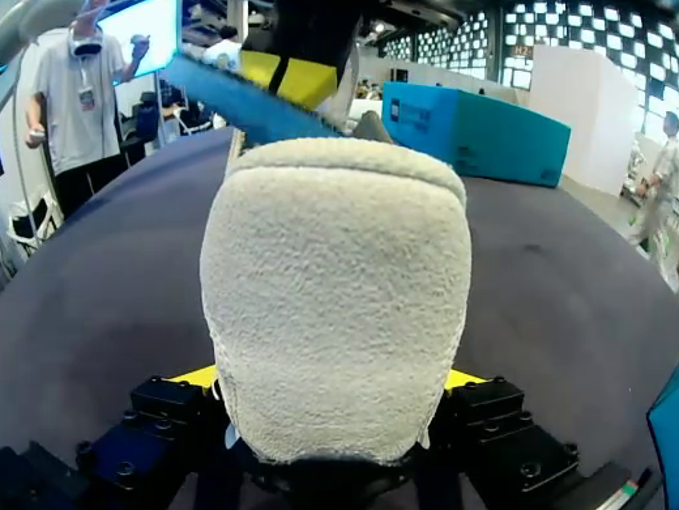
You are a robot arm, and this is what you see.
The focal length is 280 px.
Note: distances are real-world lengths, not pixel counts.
1. Please determine how far apart pixel 421,198 and pixel 513,164 are. Roughly is fine.
About 473 mm, straight-line.
2. How much further away from here is pixel 513,164 than pixel 122,365? Roughly is fine.
277 mm, approximately.
3. From this vantage point, how far off is pixel 421,198? Roughly is fine.
That's 54 mm.
4. how far between pixel 336,168 and pixel 320,328
Roughly is fine.
About 33 mm.
5. Depth estimate for pixel 281,60, please. Roughly is fine.
92 mm, roughly.
